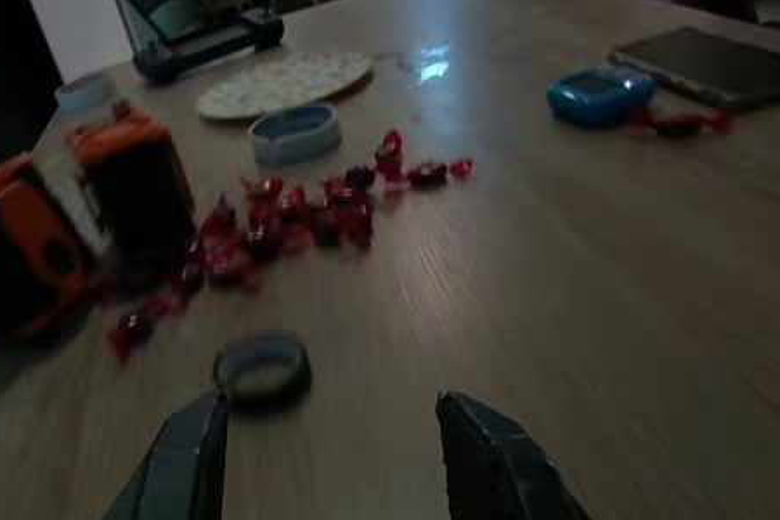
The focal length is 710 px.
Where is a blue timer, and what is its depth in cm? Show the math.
Pixel: (591, 96)
Endpoints: (548, 97), (650, 97)
Span in the image = 650 - 548 = 102 px
Actual span ~ 6.6 cm
Depth = focal length * actual span / span in the image = 710 * 6.6 / 102 = 45.9 cm
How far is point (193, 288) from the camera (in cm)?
41.3
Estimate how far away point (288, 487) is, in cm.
26.8
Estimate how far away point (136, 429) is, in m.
0.323
